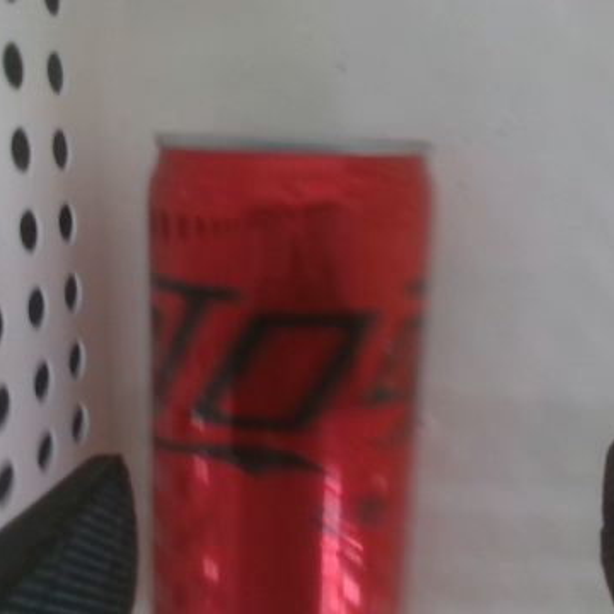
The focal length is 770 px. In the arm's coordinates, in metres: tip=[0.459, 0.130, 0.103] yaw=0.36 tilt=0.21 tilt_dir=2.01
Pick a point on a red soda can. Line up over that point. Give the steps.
Red soda can: pixel (290, 369)
Going straight down, the gripper lands at: (373, 428)
Offset right in the image ≈ -0.016 m
Offset up in the image ≈ 0.015 m
Image right, in the arm's axes = (cos(yaw), sin(yaw)) = (cos(0.36), sin(0.36)) = (0.936, 0.352)
Image up, in the arm's axes = (-sin(yaw), cos(yaw)) = (-0.352, 0.936)
Move = offset right × image right + offset up × image up = -0.016 × (0.936, 0.352) + 0.015 × (-0.352, 0.936) = (-0.020, 0.008) m
New position = tip + move = (0.459, 0.130) + (-0.020, 0.008) = (0.439, 0.138) m
Distance to move = √((-0.020)² + 0.008²) = 0.022 m
Lined up before the move (within 0.02 m)? 0.022 ≥ 0.02, so no
